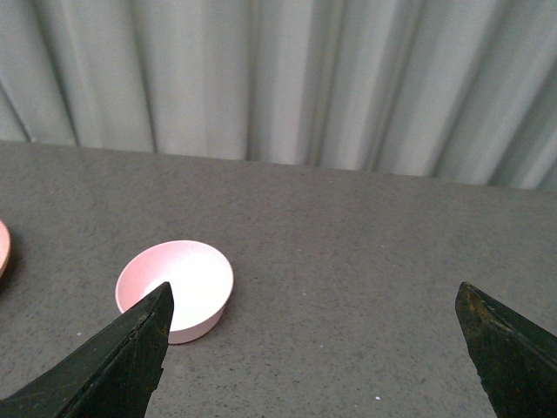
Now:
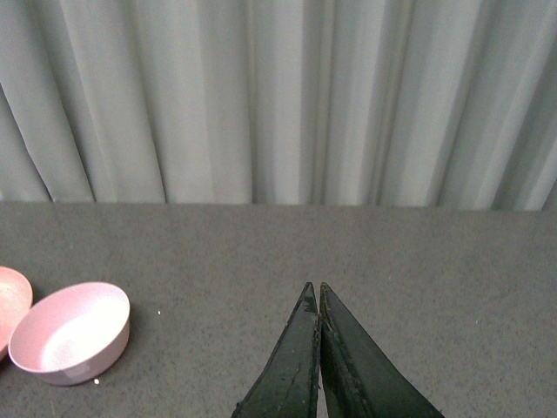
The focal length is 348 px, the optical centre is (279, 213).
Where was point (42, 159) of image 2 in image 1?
[18, 95]
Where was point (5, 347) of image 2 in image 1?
out of view
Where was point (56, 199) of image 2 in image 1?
[34, 140]
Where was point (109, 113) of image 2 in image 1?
[95, 48]
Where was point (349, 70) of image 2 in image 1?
[361, 23]
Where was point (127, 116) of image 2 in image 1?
[115, 53]
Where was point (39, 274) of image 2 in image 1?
[17, 219]
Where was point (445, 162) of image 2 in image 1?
[448, 132]
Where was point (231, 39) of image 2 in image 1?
out of view
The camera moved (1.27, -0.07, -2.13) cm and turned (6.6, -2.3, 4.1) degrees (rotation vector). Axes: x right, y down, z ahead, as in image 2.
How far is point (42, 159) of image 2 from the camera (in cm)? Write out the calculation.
Match in image 1: (18, 95)
Lens distortion: small
Corrected for the turn = (18, 95) rotated by (-6.6, 2.3, -4.1) degrees = (40, 158)
Shift in x = 40 − 42 = -2 px, too small to triangulate
Estimated depth ≈ 63.5 cm
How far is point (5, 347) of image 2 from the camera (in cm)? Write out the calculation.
Match in image 1: out of view, so can't triangulate
Estimated depth ≈ 39.0 cm
